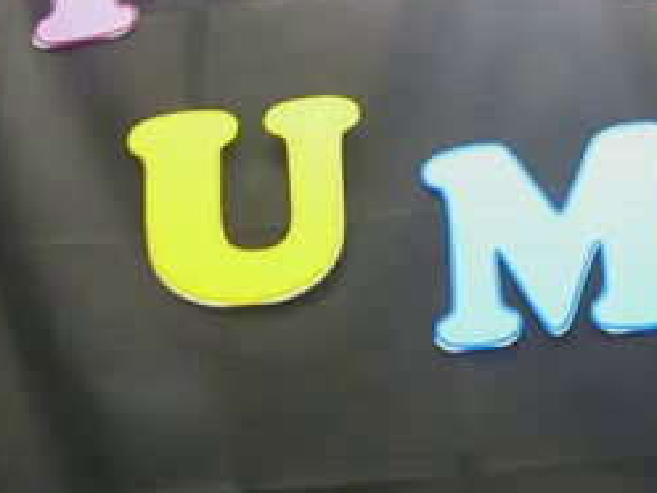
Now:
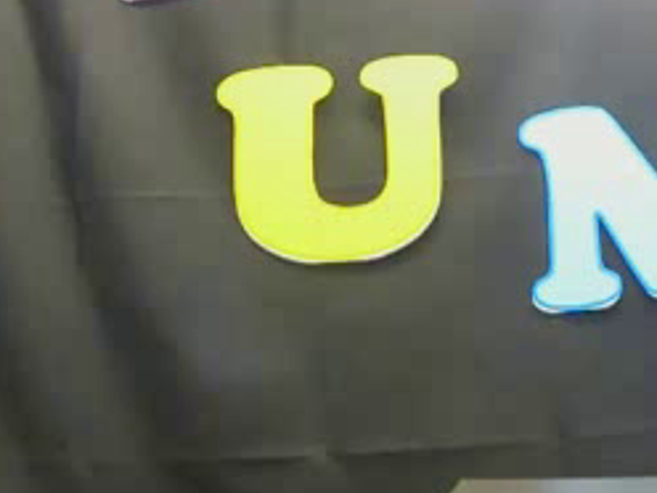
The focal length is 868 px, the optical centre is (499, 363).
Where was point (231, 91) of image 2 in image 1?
[142, 137]
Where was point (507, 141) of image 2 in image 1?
[410, 181]
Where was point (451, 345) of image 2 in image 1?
[358, 385]
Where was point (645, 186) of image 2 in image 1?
[543, 223]
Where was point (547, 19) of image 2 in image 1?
[451, 55]
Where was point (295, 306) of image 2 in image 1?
[207, 349]
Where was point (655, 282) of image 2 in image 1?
[554, 319]
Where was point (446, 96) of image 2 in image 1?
[349, 137]
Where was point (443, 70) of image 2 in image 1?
[346, 110]
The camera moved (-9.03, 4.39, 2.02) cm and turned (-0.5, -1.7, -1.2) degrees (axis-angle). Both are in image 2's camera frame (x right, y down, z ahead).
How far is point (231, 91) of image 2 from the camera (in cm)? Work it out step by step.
Same point in image 1: (142, 137)
Lens distortion: too large to triangulate
Depth ≈ 109.0 cm
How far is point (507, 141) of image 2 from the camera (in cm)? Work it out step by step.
Same point in image 1: (410, 181)
Lens distortion: too large to triangulate
Depth ≈ 109.6 cm
